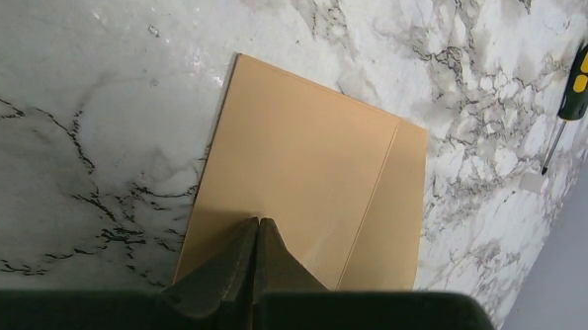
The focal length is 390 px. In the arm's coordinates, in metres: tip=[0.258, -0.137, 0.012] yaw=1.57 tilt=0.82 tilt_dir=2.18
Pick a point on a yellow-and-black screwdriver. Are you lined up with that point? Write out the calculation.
Yellow-and-black screwdriver: at (573, 106)
Where the gripper would land if it went straight down: (249, 221)
Error right in the image ≈ 0.422 m
Error up in the image ≈ -0.026 m (as if seen from straight overhead; perspective puts the point's pixel above the landing spot)
Image right, in the arm's axes = (cos(yaw), sin(yaw)) = (cos(1.57), sin(1.57)) = (0.001, 1.000)
Image up, in the arm's axes = (-sin(yaw), cos(yaw)) = (-1.000, 0.001)
Move = error right × image right + error up × image up = 0.422 × (0.001, 1.000) + (-0.026) × (-1.000, 0.001) = (0.026, 0.422) m
New position = tip + move = (0.258, -0.137) + (0.026, 0.422) = (0.284, 0.285) m
Distance to move = √(0.026² + 0.422²) = 0.423 m
Lined up (within 0.02 m)? 0.423 ≥ 0.02, so no
